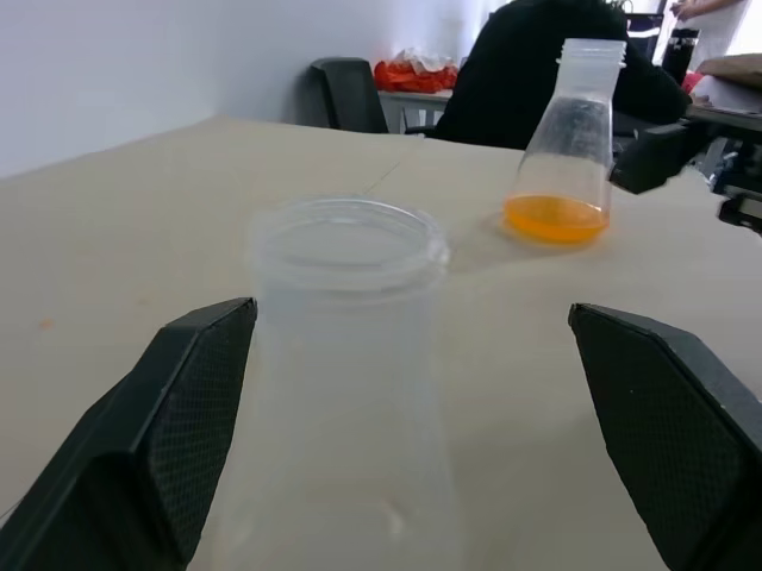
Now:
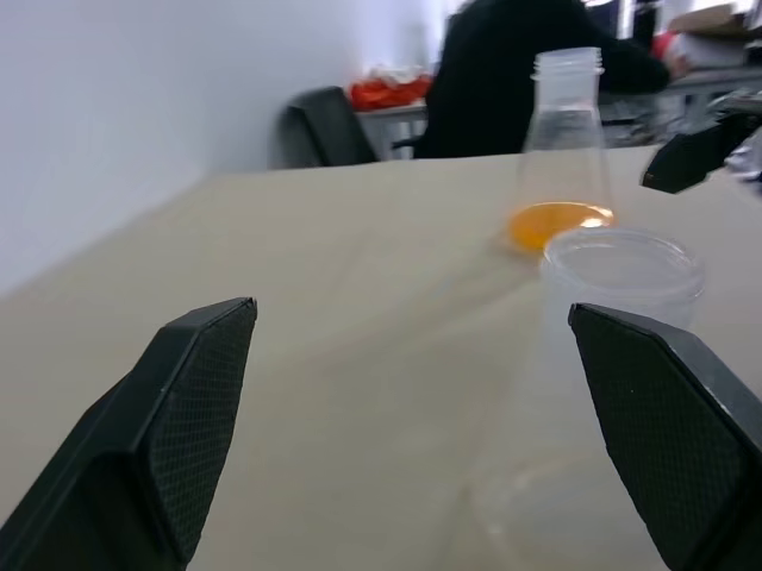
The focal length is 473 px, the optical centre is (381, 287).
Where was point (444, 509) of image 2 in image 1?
[383, 447]
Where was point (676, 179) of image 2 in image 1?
moved
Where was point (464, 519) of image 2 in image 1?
[402, 459]
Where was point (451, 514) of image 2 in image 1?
[390, 453]
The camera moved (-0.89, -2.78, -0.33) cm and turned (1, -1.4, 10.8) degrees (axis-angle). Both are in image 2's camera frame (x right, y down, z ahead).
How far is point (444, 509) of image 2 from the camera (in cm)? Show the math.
In image 1: (383, 447)
Lens distortion: small
Corrected for the turn = (383, 447) rotated by (-1, 1.4, -10.8) degrees = (425, 452)
Disparity in y = 452 - 509 = -57 px
Pixels from centre = 452 - 287 = 165 px
Depth = (focal length · move down - pixels from centre · move ahead) / disparity = (473 · (-2.78) - 165 · (-0.33)) / (-57) = (-1314.94 - (-54.45)) / (-57) = -1260.49 / (-57) = 22.1 cm
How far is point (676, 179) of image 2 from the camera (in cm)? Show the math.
In image 1: it moved, so can't triangulate
Depth ≈ 25.2 cm
